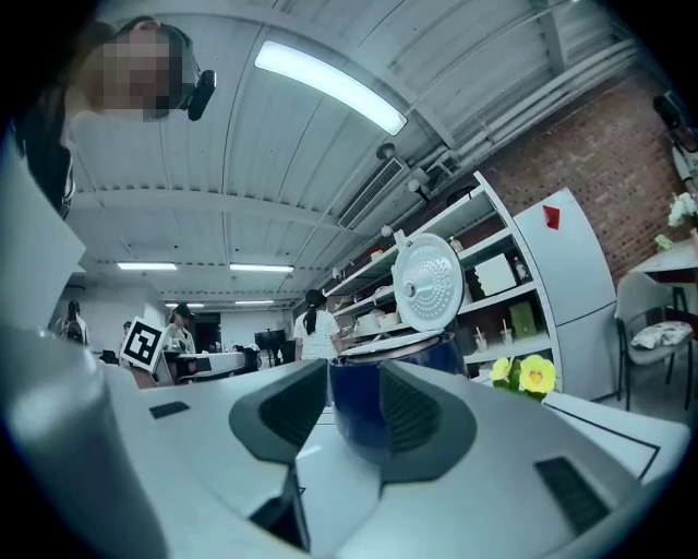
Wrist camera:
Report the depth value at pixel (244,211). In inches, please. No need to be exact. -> 69 in
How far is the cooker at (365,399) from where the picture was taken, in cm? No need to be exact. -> 22 cm
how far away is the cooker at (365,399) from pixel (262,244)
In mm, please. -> 3152 mm
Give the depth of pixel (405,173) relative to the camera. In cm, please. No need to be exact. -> 168 cm
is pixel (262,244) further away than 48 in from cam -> Yes
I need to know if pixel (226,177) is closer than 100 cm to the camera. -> No
